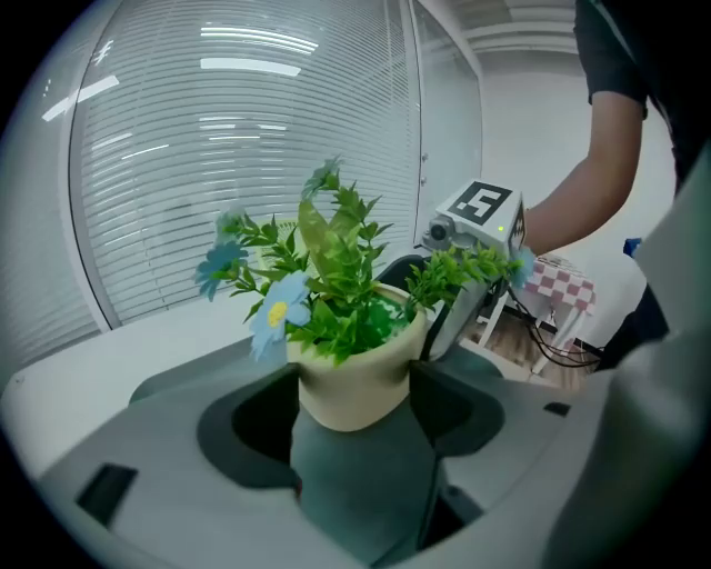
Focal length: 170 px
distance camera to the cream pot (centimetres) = 8.0
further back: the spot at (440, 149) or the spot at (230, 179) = spot at (440, 149)
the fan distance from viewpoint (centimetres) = Fan not found
